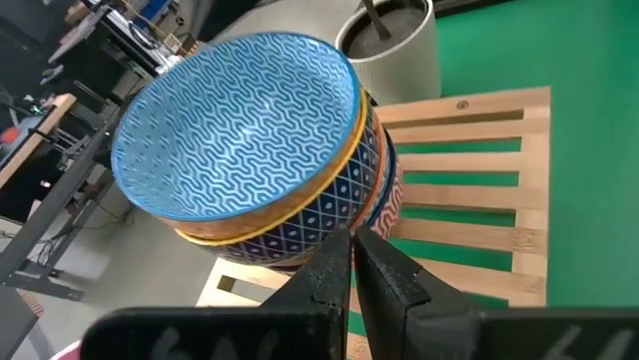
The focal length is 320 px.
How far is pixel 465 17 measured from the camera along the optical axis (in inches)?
21.77

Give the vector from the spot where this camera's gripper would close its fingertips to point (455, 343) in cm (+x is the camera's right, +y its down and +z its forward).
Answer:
(0.7, 0.1, -6.8)

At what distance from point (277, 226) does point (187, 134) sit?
3.30 inches

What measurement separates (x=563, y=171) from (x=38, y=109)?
2.769 meters

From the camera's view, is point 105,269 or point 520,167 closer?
point 520,167

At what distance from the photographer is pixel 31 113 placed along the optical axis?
2061 millimetres

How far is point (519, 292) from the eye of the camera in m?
0.169

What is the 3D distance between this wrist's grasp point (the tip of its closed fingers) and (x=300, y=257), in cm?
5.2

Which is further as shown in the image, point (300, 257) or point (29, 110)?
point (29, 110)

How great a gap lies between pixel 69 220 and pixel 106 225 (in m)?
0.237

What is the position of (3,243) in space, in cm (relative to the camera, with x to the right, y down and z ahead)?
(-206.0, 38.8, 207.2)

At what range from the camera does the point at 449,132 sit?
243 mm

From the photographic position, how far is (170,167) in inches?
6.52

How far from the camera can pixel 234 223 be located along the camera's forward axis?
0.428ft

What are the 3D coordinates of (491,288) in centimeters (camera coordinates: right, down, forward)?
(9.3, 5.8, 17.6)

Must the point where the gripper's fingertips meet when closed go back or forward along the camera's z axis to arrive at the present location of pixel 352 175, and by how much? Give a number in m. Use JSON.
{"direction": "forward", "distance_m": 0.036}

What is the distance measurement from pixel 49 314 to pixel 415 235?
2900mm

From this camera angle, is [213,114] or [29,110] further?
[29,110]

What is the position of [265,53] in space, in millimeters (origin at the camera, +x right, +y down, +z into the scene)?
(-32, -73, 182)

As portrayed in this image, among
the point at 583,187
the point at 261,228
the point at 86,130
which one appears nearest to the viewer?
the point at 261,228

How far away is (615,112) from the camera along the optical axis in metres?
0.352

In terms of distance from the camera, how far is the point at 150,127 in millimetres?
167

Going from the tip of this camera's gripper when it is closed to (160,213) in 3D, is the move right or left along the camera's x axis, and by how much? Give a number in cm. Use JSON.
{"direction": "left", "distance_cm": 7.8}

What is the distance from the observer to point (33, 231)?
1.947 metres

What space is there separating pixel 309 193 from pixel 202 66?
0.342ft

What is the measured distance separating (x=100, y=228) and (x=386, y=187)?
9.518 ft

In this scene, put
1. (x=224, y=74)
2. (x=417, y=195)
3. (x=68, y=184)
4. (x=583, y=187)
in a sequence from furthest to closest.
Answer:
(x=68, y=184), (x=583, y=187), (x=417, y=195), (x=224, y=74)
